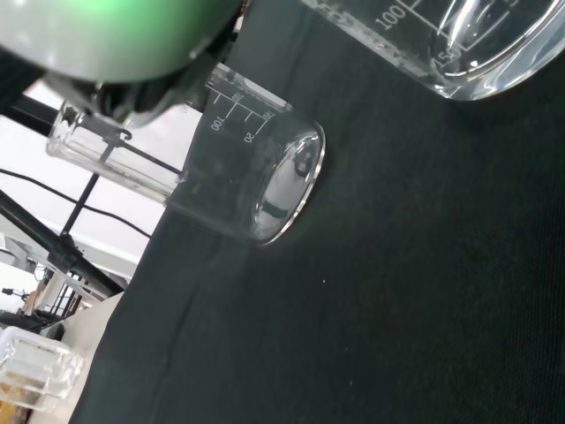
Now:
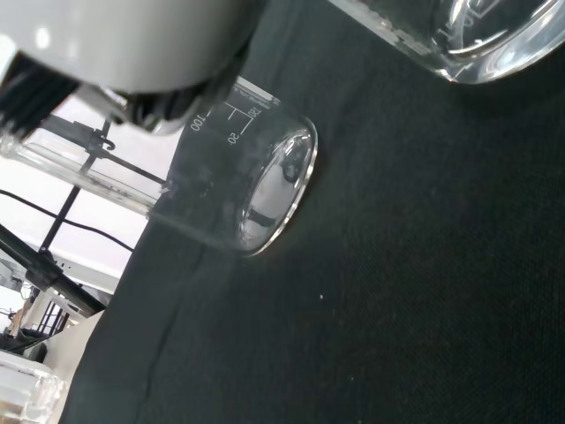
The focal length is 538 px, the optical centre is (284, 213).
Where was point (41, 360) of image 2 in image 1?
[60, 339]
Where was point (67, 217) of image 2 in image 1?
[87, 203]
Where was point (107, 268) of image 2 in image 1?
[121, 252]
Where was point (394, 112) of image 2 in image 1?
[391, 123]
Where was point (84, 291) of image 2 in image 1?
[103, 273]
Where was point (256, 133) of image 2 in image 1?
[270, 136]
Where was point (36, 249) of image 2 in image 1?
[58, 233]
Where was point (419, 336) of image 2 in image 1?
[401, 315]
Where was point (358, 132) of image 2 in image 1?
[360, 139]
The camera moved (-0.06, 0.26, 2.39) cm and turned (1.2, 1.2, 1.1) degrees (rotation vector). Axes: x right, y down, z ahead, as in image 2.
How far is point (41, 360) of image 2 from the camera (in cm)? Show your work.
Match in image 1: (60, 339)
Lens distortion: small
Corrected for the turn = (60, 339) rotated by (-1.2, -1.2, -1.1) degrees = (48, 357)
Shift in x = 48 - 41 = 7 px, too small to triangulate
Depth ~ 86.6 cm
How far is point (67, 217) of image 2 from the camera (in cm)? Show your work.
Match in image 1: (87, 203)
Lens distortion: small
Corrected for the turn = (87, 203) rotated by (-1.2, -1.2, -1.1) degrees = (74, 218)
Shift in x = 74 - 67 = 7 px, too small to triangulate
Depth ~ 71.6 cm
